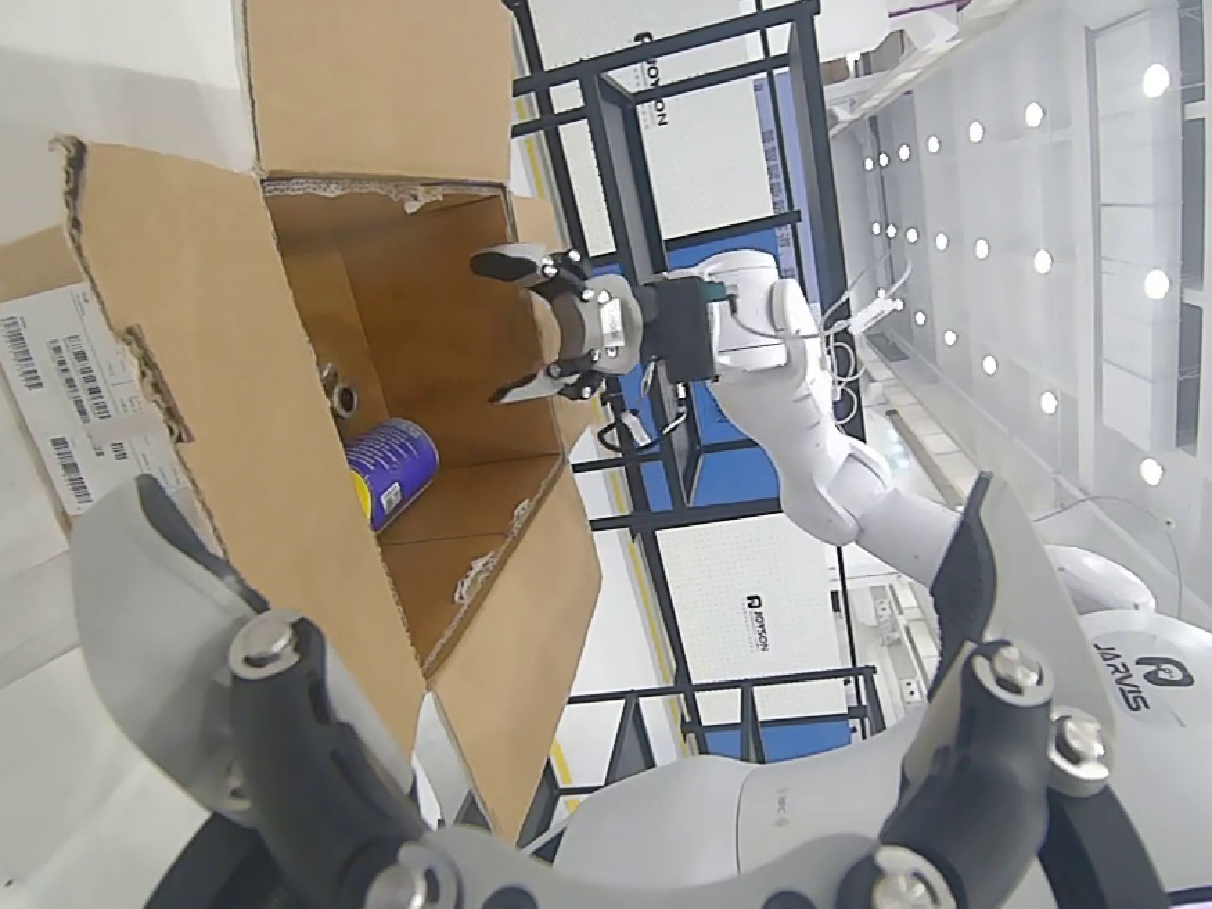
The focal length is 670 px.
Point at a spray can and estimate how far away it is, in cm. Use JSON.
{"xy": [392, 464], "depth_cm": 46.4}
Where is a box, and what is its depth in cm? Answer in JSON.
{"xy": [349, 38], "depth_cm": 27.4}
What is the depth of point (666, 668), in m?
4.00
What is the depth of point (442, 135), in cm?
37.7
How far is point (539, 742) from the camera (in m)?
0.41
